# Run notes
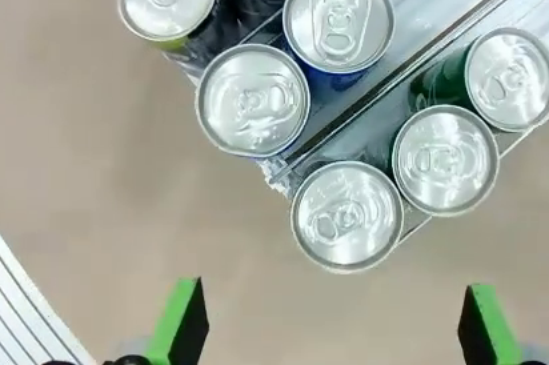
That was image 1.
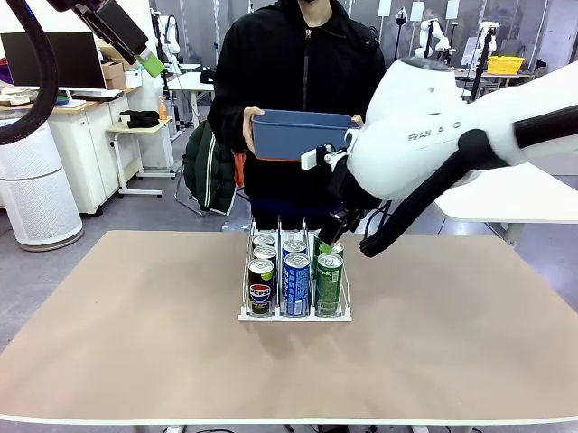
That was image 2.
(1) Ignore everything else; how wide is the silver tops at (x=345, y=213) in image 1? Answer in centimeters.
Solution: roughly 5.1 cm
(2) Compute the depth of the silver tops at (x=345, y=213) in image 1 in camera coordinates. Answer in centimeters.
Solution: Looks like 21.6 cm.
